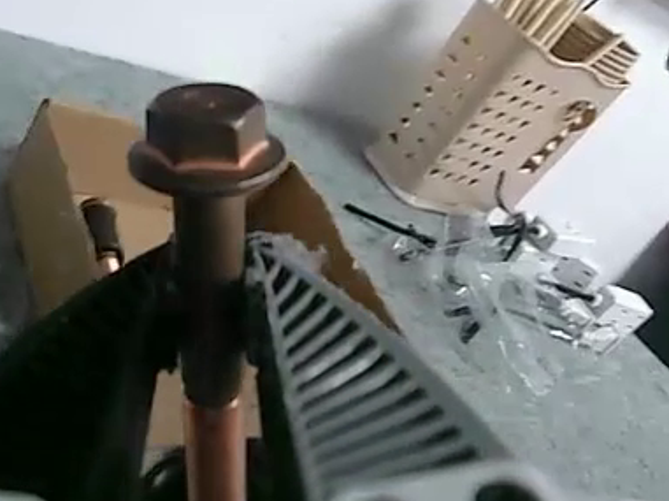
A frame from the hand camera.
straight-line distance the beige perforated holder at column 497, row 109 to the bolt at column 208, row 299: 47.5 centimetres
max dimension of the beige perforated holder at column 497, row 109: 19.3 centimetres
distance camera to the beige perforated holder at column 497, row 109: 54.9 centimetres
